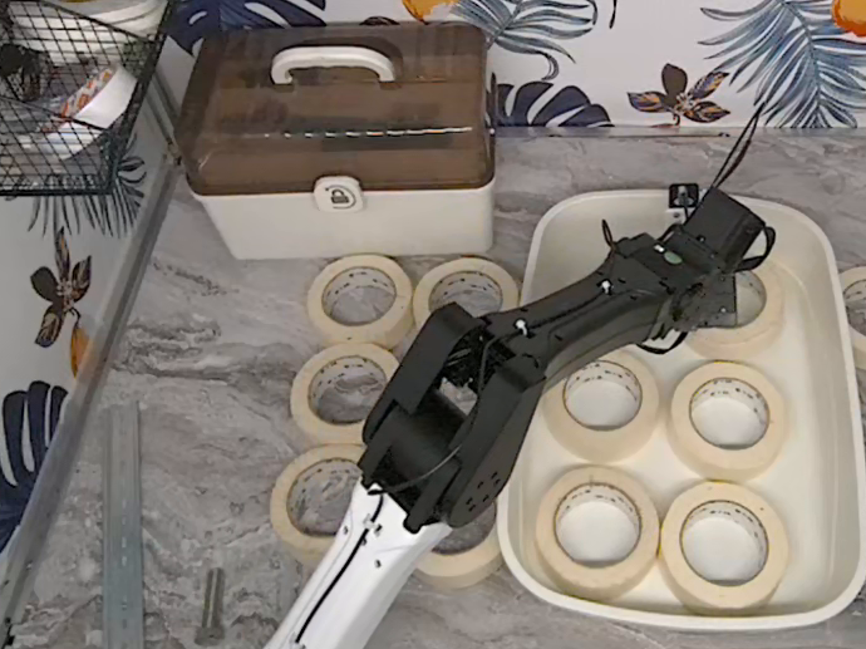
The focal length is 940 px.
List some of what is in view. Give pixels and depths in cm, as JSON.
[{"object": "brown lidded white toolbox", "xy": [314, 143], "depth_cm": 98.4}, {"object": "white round item in basket", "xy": [80, 20], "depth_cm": 80.6}]
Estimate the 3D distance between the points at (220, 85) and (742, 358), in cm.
63.8
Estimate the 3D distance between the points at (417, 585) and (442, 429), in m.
0.314
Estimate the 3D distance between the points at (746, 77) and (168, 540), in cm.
84.4
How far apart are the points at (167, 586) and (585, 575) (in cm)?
39.1
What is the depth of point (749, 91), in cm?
121.3
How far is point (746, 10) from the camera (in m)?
1.126
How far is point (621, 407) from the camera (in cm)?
97.8
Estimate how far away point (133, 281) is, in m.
1.130
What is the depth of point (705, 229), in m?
0.834
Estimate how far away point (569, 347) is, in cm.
66.2
